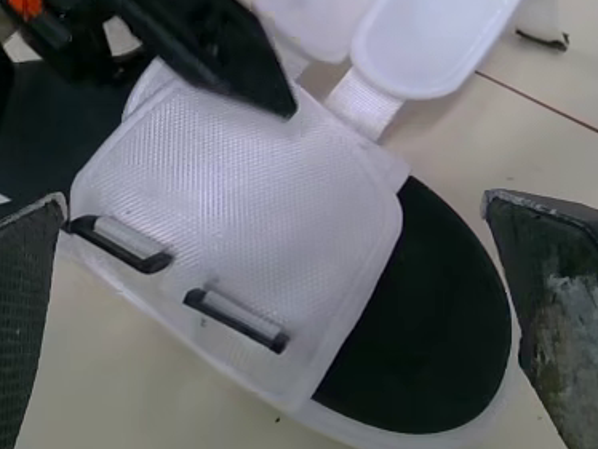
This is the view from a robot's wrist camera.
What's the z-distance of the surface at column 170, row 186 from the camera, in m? 0.191 m
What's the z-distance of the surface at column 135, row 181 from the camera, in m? 0.192 m
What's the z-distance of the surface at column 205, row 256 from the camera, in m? 0.189 m
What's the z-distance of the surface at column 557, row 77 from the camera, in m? 0.279 m
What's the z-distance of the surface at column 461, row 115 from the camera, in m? 0.265 m
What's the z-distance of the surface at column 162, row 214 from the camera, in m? 0.190 m
